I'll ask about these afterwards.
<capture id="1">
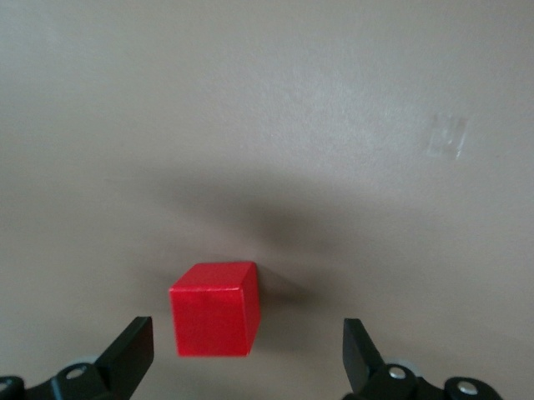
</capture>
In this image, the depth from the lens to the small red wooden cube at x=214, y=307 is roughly 21 centimeters.
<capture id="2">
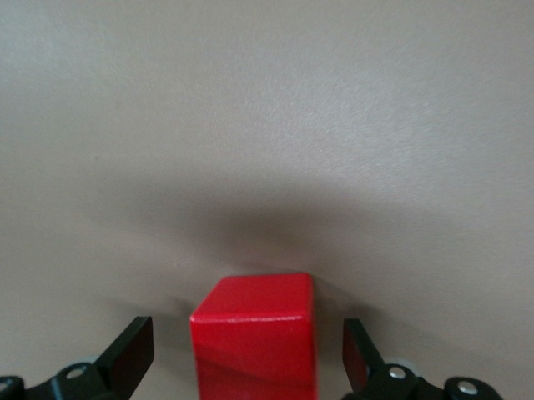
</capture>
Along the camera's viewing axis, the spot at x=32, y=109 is 17 centimeters out.
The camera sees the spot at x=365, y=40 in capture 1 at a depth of 21 centimeters.
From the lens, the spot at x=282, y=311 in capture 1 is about 25 centimeters away.
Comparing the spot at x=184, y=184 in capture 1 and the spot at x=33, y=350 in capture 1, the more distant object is the spot at x=33, y=350 in capture 1.
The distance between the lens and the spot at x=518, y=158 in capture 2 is 15 centimeters.
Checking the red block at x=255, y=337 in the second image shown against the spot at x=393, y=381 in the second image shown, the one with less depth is the spot at x=393, y=381 in the second image shown.
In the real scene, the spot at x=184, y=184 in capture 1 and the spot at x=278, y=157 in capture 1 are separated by 7 centimeters, point to point.
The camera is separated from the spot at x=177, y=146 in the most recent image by 17 centimeters.
